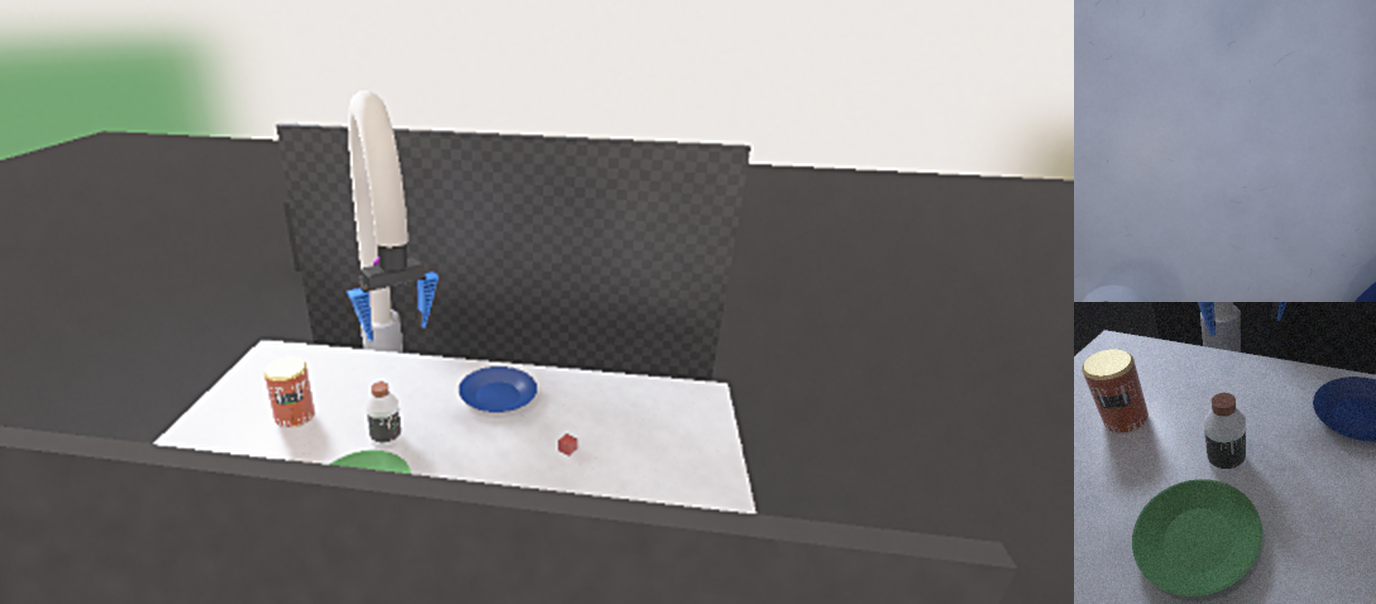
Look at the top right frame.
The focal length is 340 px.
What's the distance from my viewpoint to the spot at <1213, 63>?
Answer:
189 millimeters
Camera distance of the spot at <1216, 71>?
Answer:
190 millimeters
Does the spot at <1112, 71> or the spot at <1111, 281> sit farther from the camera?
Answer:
The spot at <1111, 281>
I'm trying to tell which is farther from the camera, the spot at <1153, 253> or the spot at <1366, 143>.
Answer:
The spot at <1153, 253>
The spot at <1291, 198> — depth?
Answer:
219 millimeters
